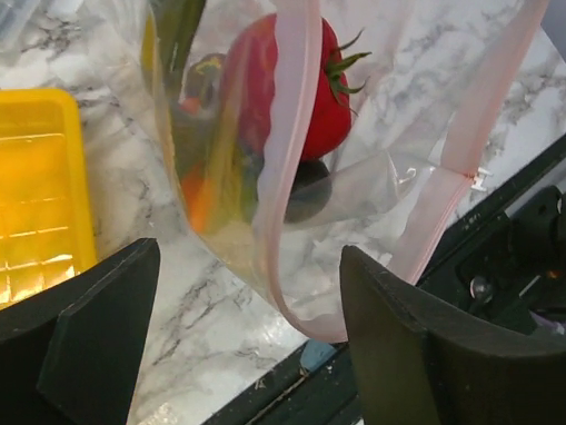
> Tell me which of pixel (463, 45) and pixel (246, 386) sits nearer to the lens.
pixel (246, 386)
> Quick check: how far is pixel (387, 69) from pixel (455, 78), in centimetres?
10.1
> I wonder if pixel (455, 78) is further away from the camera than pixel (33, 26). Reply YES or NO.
YES
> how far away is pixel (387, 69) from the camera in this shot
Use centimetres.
52.9
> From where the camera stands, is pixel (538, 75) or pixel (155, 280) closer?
pixel (155, 280)
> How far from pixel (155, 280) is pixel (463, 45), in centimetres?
57.3
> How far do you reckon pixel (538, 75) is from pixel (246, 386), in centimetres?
57.1
